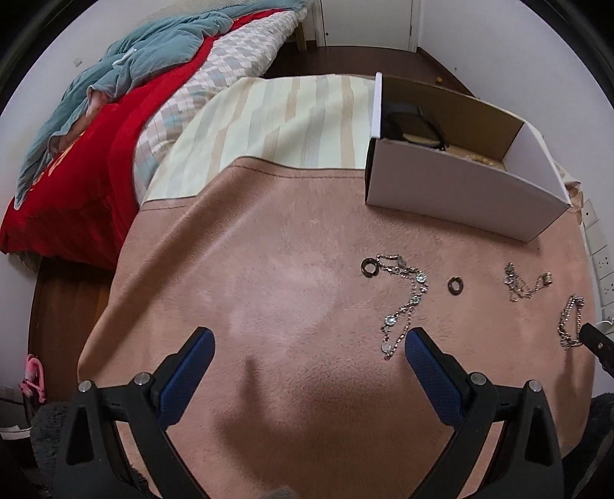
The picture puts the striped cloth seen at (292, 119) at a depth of 0.210 m.
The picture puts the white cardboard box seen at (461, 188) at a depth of 0.135 m.
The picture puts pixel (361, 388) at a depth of 0.134 m.
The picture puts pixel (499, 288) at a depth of 0.146 m.
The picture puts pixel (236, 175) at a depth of 0.183 m.
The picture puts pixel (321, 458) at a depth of 0.115 m.
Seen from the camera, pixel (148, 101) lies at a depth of 0.247 m.
